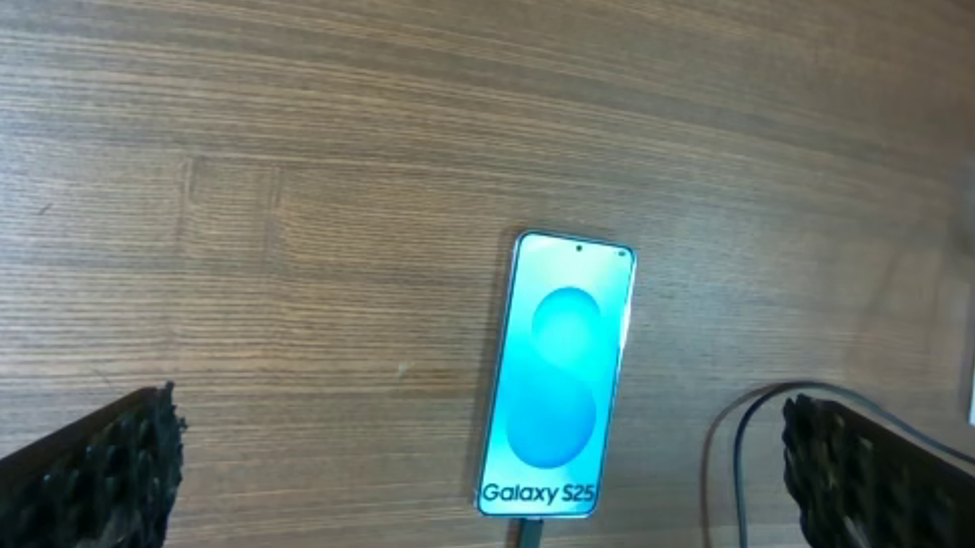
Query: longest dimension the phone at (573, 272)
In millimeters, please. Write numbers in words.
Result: one hundred forty-five millimetres
